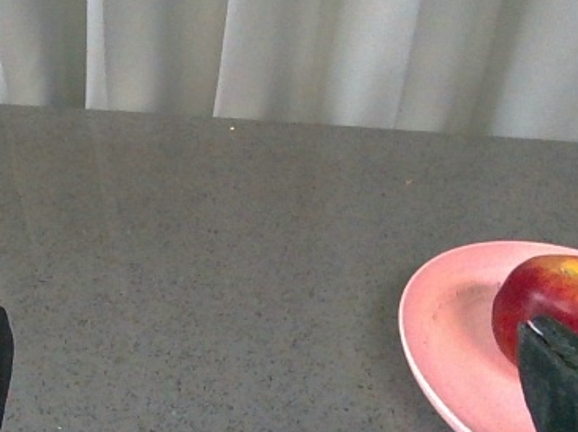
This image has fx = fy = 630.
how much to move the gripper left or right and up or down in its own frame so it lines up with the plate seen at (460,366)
right: 16.0 centimeters, down: 22.8 centimeters
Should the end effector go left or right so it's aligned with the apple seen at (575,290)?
right
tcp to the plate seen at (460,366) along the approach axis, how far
22.2 centimeters
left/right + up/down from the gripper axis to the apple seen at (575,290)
right: 21.1 centimeters, down: 16.0 centimeters
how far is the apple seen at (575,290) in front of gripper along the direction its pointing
21.4 centimeters
